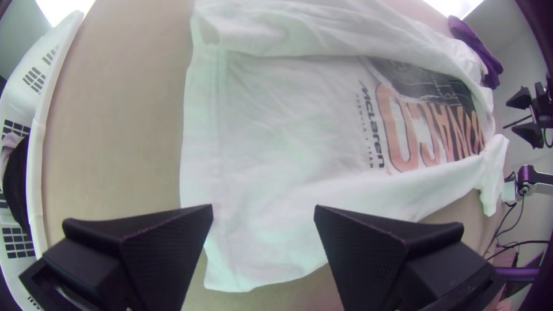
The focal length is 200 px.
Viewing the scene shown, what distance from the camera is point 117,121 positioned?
5.64 inches

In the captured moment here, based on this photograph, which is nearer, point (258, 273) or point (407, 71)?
point (258, 273)

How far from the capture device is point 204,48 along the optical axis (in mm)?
162

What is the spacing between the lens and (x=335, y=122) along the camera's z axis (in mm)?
156

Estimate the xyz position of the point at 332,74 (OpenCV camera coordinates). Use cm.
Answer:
(6.7, -8.1, 16.8)

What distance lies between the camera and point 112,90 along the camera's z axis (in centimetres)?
14.8

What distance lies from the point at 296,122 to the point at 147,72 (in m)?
0.148

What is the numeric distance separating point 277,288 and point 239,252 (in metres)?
0.048

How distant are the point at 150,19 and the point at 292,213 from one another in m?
0.267

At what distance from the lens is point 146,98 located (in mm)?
151

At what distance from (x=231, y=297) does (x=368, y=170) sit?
15.3 cm

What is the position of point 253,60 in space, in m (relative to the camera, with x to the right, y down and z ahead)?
(-0.008, -0.087, 0.160)

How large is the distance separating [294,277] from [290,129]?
11.5cm

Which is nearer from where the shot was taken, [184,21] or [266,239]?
[266,239]

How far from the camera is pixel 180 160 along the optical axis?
14.5 centimetres

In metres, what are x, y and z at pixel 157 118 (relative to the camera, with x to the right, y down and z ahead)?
(-0.089, -0.035, 0.149)

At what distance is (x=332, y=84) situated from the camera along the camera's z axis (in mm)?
165

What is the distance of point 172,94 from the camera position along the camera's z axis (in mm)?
155

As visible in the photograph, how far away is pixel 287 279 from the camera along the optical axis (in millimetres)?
132

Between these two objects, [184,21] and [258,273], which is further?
[184,21]

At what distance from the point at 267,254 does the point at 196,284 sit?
63 mm
